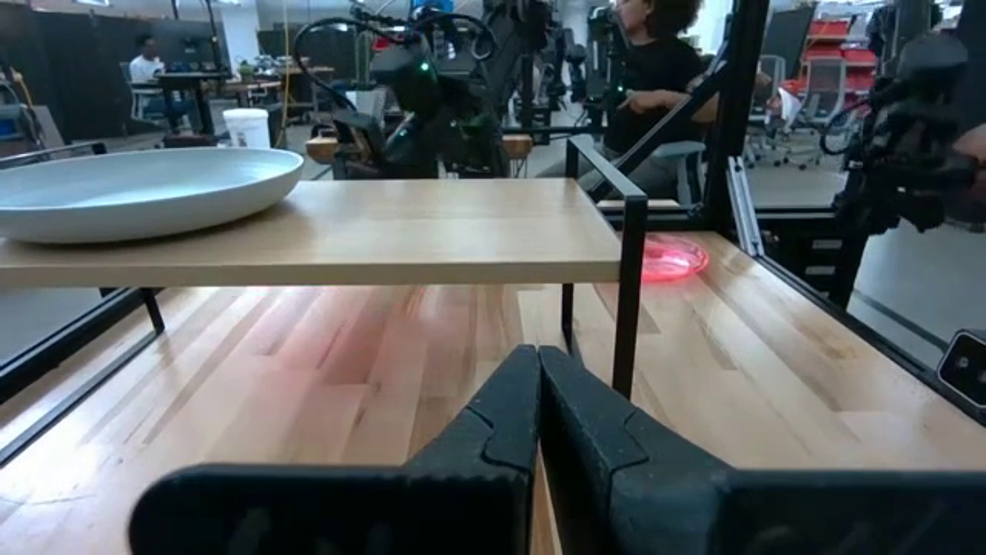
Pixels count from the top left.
Compared with the jaws, the white plate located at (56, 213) is off to the left.
The approach depth from the fingertips to the white plate is about five inches.
